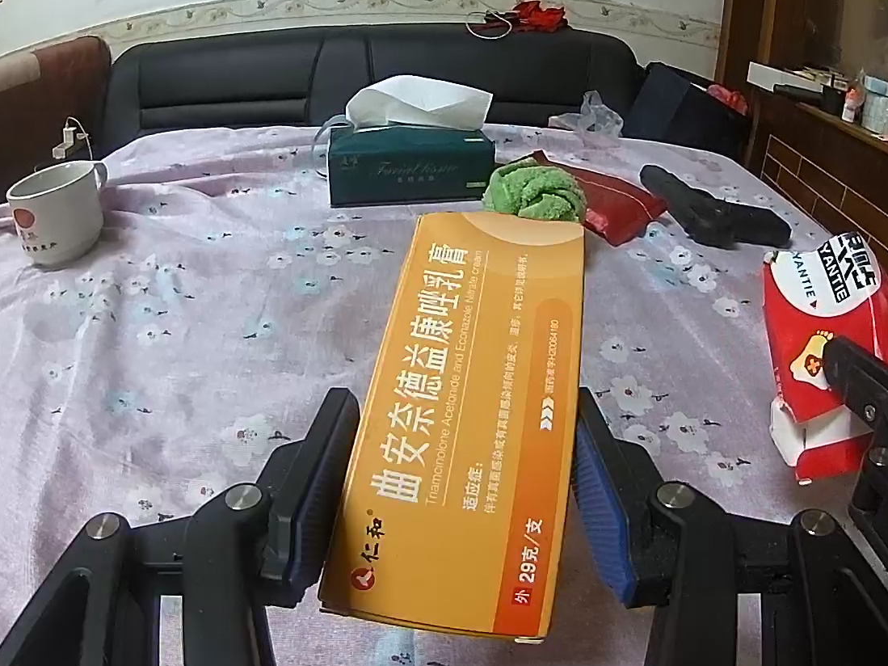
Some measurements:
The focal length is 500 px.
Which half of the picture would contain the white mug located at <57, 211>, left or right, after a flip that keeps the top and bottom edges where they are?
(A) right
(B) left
A
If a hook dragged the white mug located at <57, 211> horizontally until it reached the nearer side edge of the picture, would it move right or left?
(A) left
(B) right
A
